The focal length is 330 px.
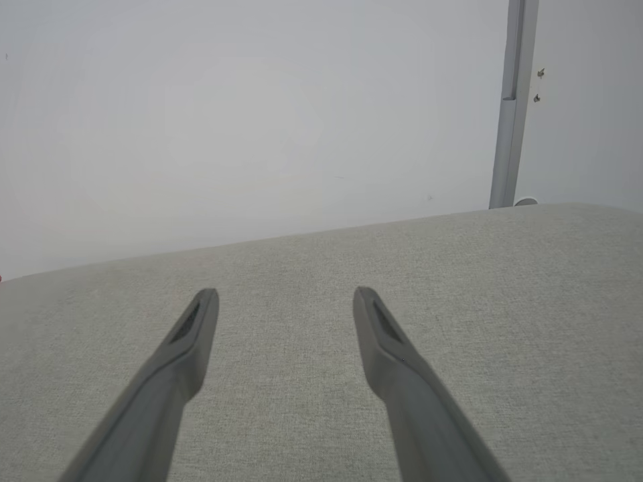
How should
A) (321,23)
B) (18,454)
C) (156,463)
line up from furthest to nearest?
(321,23) → (18,454) → (156,463)

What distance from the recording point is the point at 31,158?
565 mm

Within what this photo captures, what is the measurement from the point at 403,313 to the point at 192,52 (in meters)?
0.492

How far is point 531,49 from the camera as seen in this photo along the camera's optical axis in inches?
22.40

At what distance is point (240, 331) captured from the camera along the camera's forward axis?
1.036 ft

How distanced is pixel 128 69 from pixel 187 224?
288 mm

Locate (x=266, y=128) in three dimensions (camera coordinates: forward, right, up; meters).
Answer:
(0.561, -0.094, 0.191)

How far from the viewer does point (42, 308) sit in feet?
1.355

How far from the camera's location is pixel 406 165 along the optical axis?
602 millimetres

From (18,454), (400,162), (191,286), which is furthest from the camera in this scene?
(400,162)

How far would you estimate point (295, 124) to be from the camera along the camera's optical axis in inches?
22.06

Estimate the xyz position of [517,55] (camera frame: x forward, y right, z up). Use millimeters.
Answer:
(573, 316, 301)

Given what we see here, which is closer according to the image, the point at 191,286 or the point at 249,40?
the point at 191,286

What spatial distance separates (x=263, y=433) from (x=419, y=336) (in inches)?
5.69

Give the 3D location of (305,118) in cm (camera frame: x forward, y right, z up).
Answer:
(55.7, -2.8, 20.4)

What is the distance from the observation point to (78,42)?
47.9 cm

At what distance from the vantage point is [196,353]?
84 mm

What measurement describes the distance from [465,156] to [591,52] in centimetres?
25.6

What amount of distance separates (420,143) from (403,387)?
1.858ft

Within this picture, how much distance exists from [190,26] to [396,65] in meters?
0.321

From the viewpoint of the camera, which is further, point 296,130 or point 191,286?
point 296,130

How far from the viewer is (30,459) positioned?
0.765 feet

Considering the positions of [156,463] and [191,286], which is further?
[191,286]
